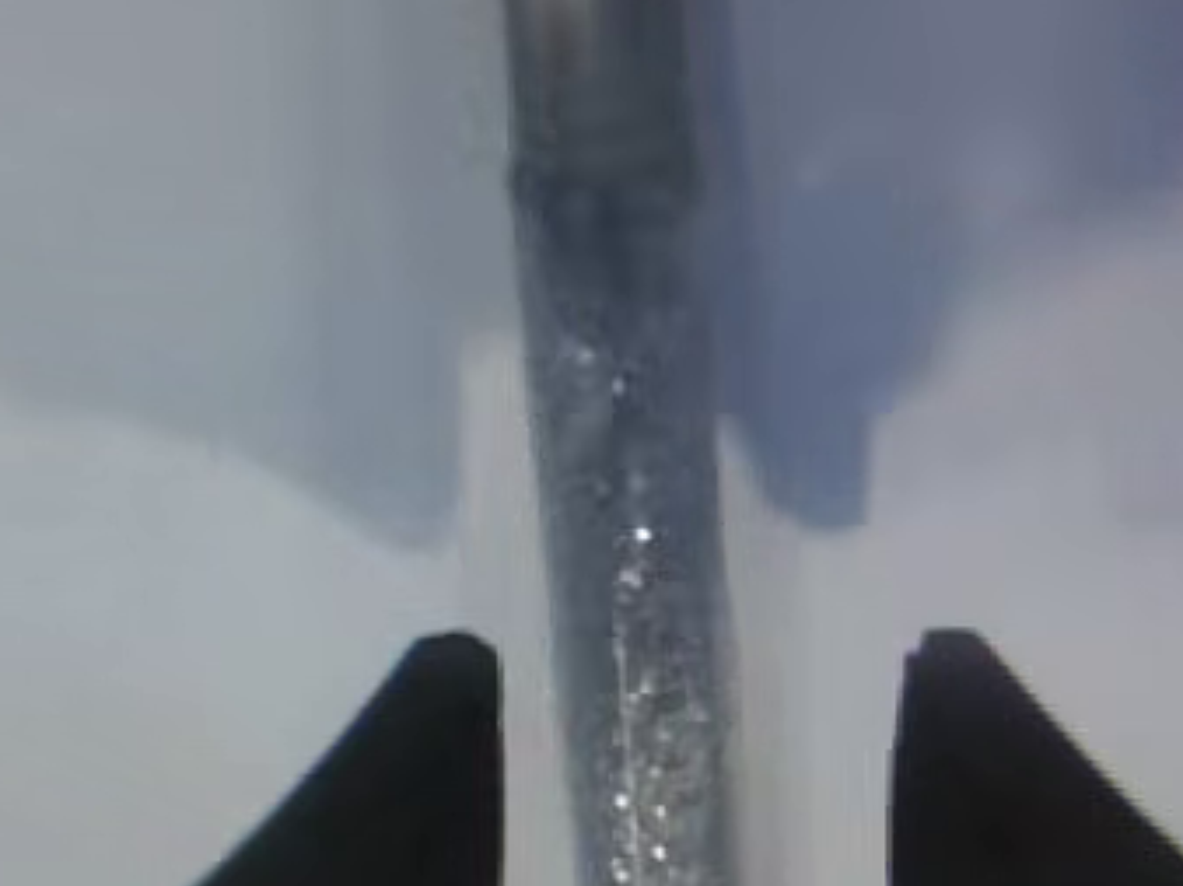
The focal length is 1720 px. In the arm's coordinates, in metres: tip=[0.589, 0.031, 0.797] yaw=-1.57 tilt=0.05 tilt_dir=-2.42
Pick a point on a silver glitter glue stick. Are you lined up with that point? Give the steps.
Silver glitter glue stick: at (617, 572)
Where the gripper would land: (692, 588)
Gap right in the image ≈ -0.006 m
Gap up in the image ≈ 0.002 m
Image right, in the arm's axes = (cos(yaw), sin(yaw)) = (cos(-1.57), sin(-1.57)) = (0.001, -1.000)
Image up, in the arm's axes = (-sin(yaw), cos(yaw)) = (1.000, 0.001)
Move = gap right × image right + gap up × image up = -0.006 × (0.001, -1.000) + 0.002 × (1.000, 0.001) = (0.002, 0.006) m
Goal = tip + move = (0.589, 0.031) + (0.002, 0.006) = (0.591, 0.037) m
Length of the move = √(0.002² + 0.006²) = 0.006 m
Lined up (within 0.02 m)? 0.006 < 0.02, so yes
